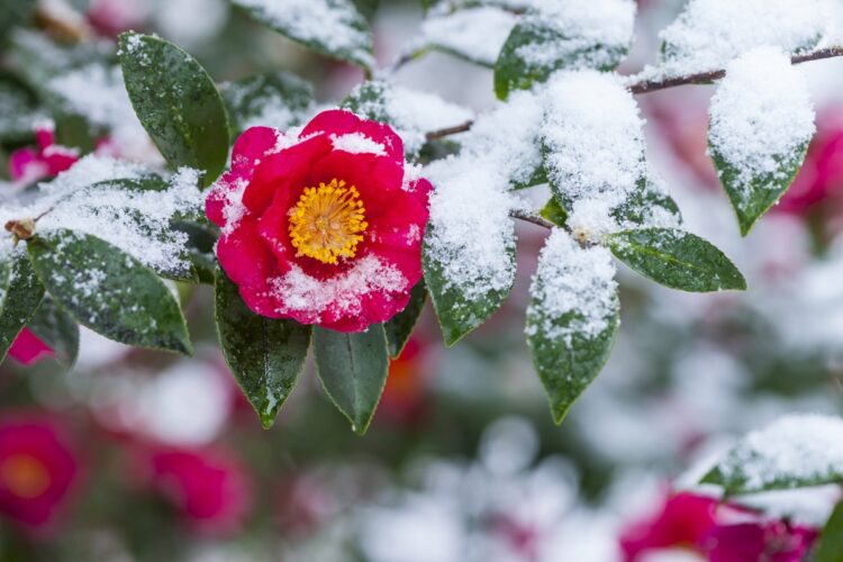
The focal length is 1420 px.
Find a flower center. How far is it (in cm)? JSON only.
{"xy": [327, 221], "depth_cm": 46.2}
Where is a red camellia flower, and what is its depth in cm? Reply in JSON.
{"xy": [320, 223], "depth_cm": 46.1}
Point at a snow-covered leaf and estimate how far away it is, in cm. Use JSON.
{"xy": [570, 317], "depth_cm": 42.0}
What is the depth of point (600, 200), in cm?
43.9
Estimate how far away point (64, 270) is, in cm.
41.8
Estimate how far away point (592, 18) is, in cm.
49.1
